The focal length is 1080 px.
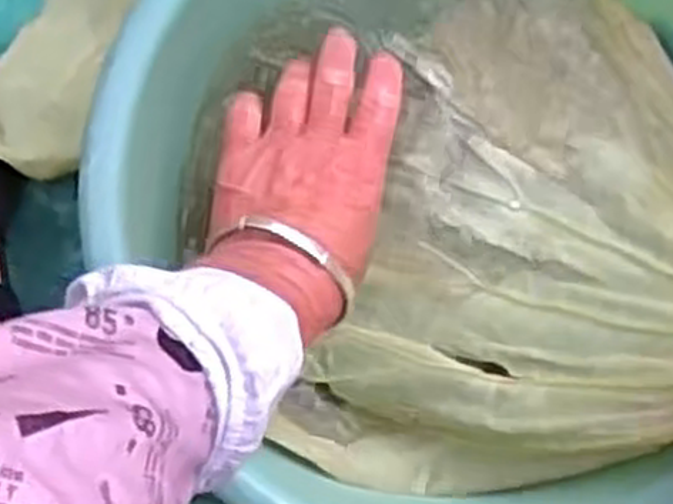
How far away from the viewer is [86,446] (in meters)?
0.301

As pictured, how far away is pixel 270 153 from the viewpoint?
0.488 meters

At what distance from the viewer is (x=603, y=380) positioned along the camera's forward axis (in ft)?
1.689

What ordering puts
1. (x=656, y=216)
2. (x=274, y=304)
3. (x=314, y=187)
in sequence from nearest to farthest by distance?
(x=274, y=304), (x=314, y=187), (x=656, y=216)

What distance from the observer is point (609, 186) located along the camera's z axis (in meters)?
0.552

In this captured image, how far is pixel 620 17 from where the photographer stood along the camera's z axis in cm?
56.5

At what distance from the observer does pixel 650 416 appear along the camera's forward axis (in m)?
0.495

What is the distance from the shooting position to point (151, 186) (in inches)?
20.47

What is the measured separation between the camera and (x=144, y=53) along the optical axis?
487 millimetres

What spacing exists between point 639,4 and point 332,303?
23.0cm

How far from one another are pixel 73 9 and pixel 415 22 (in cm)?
17.8

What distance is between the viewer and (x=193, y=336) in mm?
379

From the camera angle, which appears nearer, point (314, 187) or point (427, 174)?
point (314, 187)

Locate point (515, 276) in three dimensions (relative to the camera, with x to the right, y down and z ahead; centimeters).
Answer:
(9.2, 1.2, 55.0)

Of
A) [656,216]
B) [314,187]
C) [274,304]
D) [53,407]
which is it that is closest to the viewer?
[53,407]

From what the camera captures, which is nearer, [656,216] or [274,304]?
[274,304]

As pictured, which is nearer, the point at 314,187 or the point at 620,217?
the point at 314,187

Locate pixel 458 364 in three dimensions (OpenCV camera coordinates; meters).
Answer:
(0.062, 0.057, 0.546)

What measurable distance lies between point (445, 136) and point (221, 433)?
0.786 ft

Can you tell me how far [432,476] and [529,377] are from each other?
72mm

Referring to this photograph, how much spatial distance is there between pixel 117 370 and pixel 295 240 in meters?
0.135

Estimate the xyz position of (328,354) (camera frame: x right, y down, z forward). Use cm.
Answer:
(-0.4, 5.3, 55.9)

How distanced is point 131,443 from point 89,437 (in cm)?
1.8
